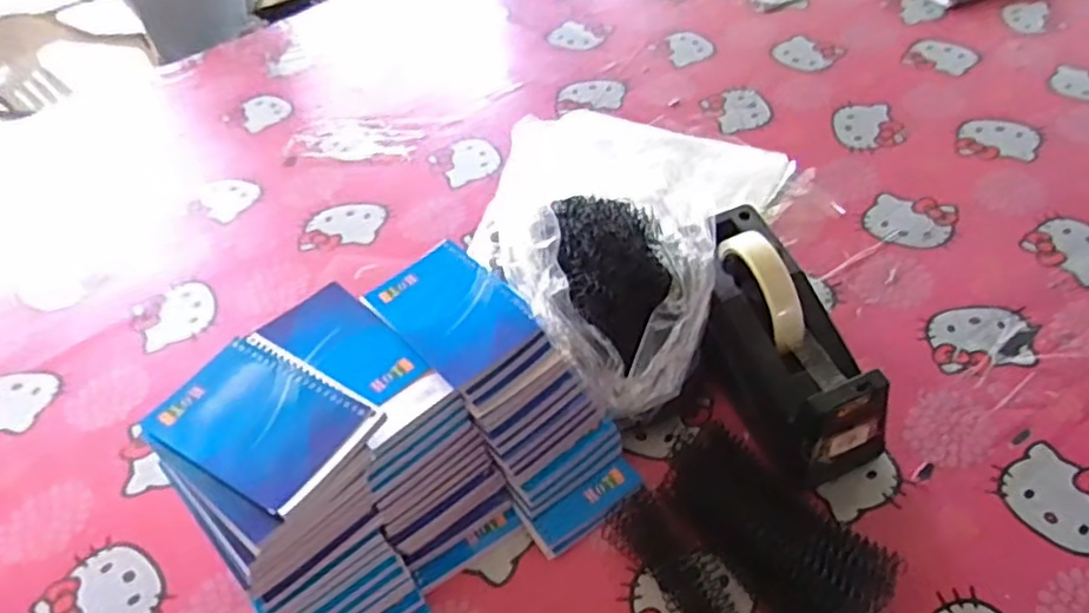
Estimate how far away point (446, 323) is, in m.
0.511
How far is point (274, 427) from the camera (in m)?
0.442
